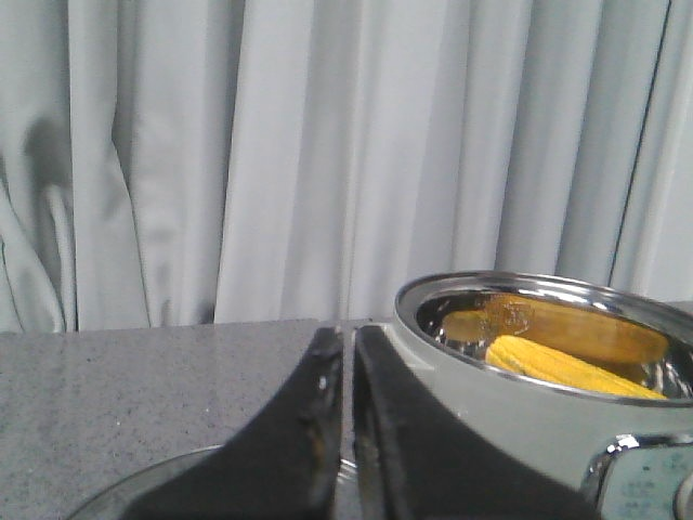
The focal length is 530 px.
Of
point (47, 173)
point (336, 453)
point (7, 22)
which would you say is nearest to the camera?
point (336, 453)

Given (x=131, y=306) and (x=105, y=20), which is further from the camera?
(x=131, y=306)

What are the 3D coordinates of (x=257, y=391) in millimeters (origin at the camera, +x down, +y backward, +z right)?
(151, -529, -89)

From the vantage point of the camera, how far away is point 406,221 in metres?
0.702

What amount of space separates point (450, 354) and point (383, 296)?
0.418m

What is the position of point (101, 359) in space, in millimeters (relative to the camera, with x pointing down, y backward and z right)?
(126, -563, -257)

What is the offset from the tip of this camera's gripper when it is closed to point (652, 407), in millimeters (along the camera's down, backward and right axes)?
(53, -158, 156)

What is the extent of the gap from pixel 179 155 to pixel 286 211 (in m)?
0.142

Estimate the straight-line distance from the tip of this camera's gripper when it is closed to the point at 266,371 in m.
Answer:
0.473

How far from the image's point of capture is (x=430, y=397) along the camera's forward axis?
8.2cm

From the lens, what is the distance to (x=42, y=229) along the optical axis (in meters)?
0.616

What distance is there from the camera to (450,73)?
665mm

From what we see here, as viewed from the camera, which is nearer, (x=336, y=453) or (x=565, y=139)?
(x=336, y=453)

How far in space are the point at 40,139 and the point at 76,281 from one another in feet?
0.530

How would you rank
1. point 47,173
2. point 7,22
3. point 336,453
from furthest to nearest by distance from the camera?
point 47,173
point 7,22
point 336,453

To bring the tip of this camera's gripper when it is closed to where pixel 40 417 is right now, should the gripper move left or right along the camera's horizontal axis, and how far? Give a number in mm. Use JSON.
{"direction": "left", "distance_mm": 259}

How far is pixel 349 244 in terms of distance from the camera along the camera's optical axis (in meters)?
0.716

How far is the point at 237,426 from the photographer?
46.8 centimetres

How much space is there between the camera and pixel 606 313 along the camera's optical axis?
0.468 metres

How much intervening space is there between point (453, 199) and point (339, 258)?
0.570 feet

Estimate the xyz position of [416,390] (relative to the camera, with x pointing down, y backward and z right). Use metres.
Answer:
(0.024, -0.084, 0.011)

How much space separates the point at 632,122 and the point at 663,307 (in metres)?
0.471

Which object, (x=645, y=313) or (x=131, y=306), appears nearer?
(x=645, y=313)

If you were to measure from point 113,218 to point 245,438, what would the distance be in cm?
59.5

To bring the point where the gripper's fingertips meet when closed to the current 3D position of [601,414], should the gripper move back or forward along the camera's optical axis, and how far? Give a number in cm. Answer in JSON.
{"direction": "forward", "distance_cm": 16.0}

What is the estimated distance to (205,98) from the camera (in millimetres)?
612

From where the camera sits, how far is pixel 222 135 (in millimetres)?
636
